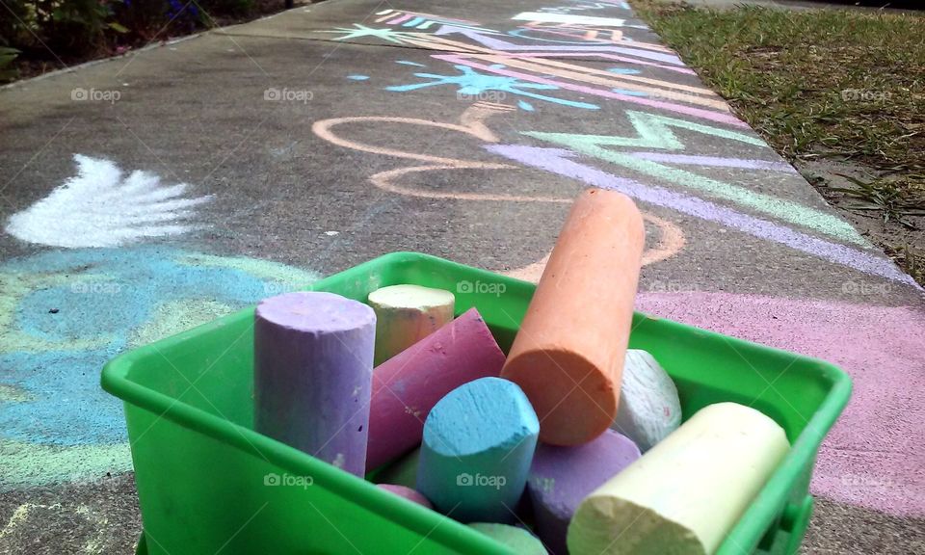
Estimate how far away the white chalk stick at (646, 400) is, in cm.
20.6
